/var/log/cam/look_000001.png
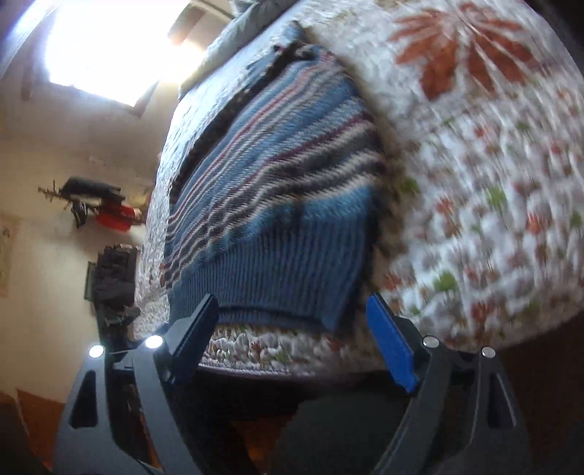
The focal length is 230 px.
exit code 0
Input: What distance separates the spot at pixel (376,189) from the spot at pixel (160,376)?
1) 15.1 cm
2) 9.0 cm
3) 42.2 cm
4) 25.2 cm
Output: 1
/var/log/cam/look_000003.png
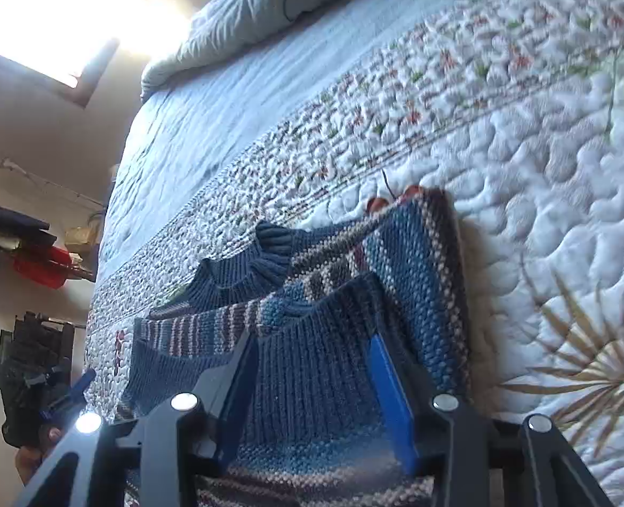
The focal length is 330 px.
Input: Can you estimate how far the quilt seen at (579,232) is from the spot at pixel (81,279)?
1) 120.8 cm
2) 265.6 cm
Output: 2
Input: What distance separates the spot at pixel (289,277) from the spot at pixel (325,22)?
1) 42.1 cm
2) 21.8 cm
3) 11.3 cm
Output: 1
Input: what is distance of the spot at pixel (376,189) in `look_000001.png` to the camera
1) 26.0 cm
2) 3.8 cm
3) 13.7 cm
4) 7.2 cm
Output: 3
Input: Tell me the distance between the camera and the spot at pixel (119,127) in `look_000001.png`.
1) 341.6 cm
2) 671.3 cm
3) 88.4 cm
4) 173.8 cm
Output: 4
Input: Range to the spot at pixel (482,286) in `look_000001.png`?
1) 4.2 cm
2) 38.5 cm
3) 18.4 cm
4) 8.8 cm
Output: 4
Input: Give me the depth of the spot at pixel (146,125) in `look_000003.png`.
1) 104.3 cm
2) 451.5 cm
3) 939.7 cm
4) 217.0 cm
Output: 1
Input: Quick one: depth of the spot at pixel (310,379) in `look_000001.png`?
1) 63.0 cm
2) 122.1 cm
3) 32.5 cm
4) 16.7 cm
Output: 4
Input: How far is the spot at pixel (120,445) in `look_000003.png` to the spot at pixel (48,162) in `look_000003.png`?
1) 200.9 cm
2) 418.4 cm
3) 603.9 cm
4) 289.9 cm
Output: 4
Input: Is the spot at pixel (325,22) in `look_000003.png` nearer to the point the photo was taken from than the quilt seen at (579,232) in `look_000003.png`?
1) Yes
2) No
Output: 2
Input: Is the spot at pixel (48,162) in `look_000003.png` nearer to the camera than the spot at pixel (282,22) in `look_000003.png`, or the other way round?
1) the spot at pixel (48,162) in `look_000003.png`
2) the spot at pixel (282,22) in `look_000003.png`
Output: 2
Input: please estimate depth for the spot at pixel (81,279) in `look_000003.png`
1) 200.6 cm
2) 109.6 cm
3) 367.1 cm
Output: 1
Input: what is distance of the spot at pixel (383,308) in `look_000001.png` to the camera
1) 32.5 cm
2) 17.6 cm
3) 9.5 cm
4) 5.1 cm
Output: 3
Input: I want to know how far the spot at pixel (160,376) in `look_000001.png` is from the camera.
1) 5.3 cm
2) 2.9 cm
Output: 1
